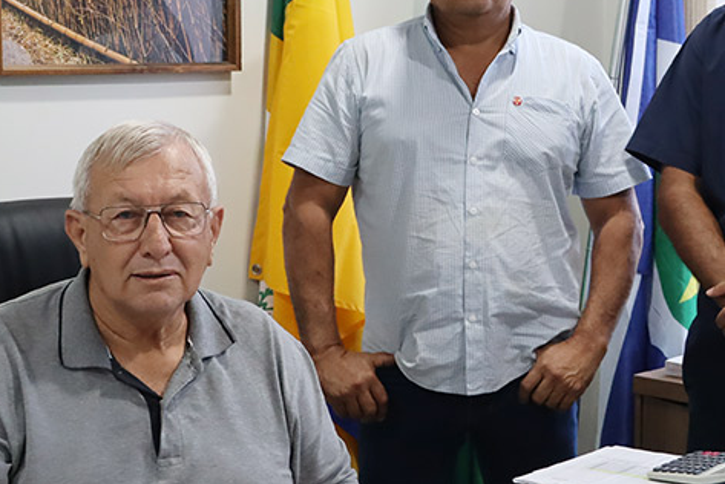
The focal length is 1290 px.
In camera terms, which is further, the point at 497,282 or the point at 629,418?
the point at 629,418

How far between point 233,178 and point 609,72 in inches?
45.3

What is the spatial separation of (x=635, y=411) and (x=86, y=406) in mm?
1802

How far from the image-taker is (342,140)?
246 centimetres

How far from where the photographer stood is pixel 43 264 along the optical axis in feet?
6.36

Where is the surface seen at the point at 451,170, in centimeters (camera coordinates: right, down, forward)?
(17, -13, 240)

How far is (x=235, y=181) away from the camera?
2.87 m

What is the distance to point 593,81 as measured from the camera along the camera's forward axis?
8.27 feet

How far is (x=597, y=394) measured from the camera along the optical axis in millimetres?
3527

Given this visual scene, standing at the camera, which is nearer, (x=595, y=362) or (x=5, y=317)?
(x=5, y=317)

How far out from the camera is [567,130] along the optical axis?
244cm

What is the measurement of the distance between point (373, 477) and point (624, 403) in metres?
1.10

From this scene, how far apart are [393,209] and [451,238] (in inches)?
5.0

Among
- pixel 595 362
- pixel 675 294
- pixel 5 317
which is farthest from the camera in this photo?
pixel 675 294

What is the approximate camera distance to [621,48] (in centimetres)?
329

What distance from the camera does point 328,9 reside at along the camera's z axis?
9.24ft

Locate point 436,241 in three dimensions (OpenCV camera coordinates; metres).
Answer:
(0.14, 0.00, 2.40)

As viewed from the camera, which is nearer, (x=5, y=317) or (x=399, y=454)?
(x=5, y=317)

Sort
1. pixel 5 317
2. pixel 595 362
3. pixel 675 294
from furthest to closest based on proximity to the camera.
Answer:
pixel 675 294 > pixel 595 362 > pixel 5 317

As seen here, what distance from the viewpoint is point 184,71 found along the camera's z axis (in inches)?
109

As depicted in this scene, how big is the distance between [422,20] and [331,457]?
1.03 m

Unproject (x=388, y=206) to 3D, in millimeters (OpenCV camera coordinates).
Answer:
(50, -68, 2434)

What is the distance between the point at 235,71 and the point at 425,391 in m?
0.88
